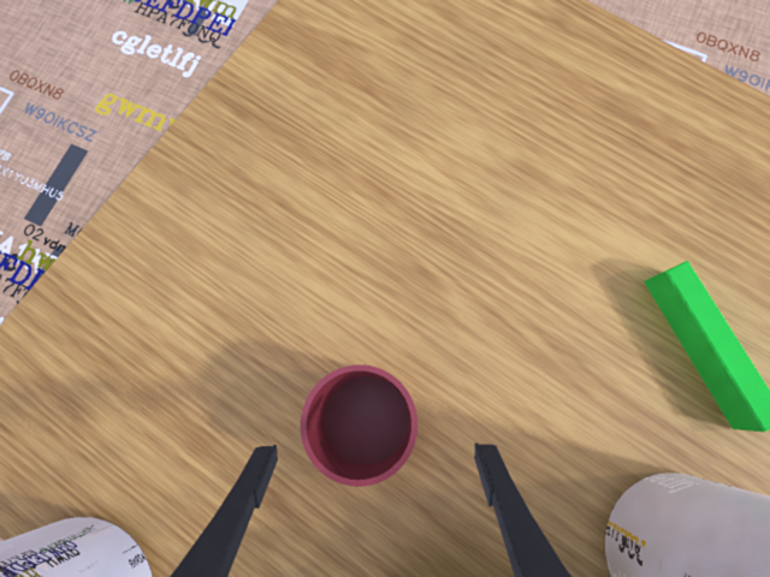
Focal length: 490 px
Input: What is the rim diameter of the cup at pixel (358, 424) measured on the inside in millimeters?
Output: 42 mm
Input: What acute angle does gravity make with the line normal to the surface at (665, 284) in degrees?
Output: 89°
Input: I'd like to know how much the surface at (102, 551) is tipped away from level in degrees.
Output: 90°
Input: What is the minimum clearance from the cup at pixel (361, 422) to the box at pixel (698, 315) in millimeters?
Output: 132 mm
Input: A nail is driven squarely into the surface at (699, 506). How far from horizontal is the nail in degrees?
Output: 0°
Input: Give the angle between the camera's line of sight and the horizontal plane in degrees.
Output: 77°
